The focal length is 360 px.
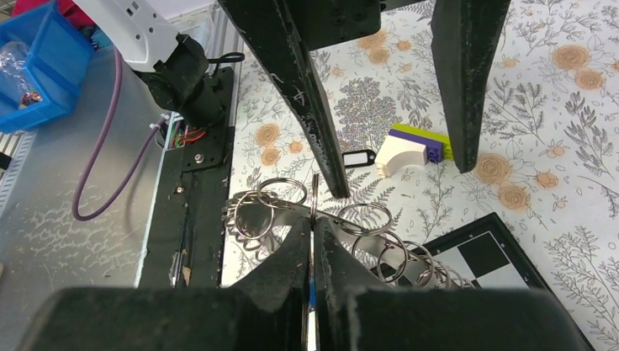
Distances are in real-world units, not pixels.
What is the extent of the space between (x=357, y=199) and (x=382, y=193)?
0.031 m

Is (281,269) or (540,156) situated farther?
(540,156)

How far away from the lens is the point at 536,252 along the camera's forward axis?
35.2cm

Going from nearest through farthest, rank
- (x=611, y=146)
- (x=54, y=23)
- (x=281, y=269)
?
(x=281, y=269) → (x=611, y=146) → (x=54, y=23)

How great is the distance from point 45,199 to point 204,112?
343 millimetres

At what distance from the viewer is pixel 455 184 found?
41.1 cm

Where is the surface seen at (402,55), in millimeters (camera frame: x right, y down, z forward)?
(136, -174, 529)

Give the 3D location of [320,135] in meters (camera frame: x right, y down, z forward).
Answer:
(0.004, -0.016, 0.148)

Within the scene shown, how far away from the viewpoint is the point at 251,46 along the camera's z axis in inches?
5.09

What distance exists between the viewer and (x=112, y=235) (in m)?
0.543

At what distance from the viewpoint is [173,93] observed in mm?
486

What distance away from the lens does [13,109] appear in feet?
2.461

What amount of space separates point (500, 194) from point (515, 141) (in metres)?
0.069

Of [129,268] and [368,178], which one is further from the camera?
[129,268]

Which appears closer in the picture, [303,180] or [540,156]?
[540,156]

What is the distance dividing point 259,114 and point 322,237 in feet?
1.557

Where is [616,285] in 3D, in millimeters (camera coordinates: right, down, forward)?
(277, 99, 318)

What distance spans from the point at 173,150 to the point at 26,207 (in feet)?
0.998

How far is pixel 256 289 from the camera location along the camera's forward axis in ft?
0.247

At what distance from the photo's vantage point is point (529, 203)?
376mm

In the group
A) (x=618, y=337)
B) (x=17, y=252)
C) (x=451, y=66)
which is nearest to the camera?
(x=451, y=66)

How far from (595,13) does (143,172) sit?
2.220 ft

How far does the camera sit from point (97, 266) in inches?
20.64
